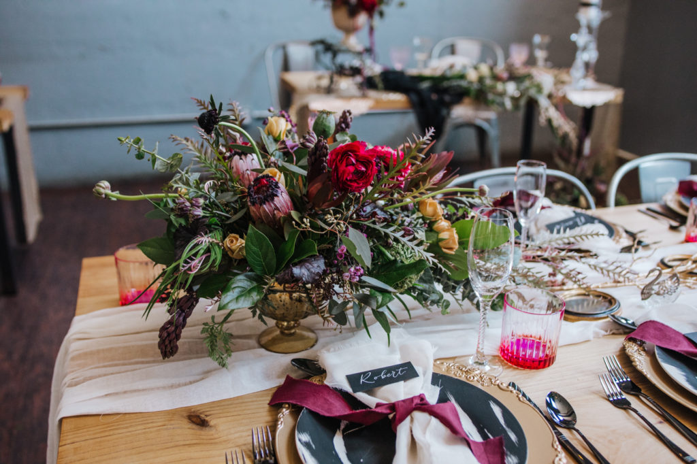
[request] In the real world, how wide is the stemmed wine glass at (489,270)?
A. 7.9 centimetres
B. 5.3 centimetres
[reply] B
[request] Given the small pink votive holder at (531,327) and the burgundy napkin knot at (373,415), return the one closer to the camera.
A. the small pink votive holder
B. the burgundy napkin knot
[reply] B
[request] Would you mind estimating how wide the small pink votive holder at (531,327) is?
A. 7.5 centimetres
B. 4.6 centimetres
[reply] A
[request] The stemmed wine glass at (489,270) — real length?
A. 3.2 centimetres
B. 10.9 centimetres
C. 20.0 centimetres
D. 5.9 centimetres
[reply] C
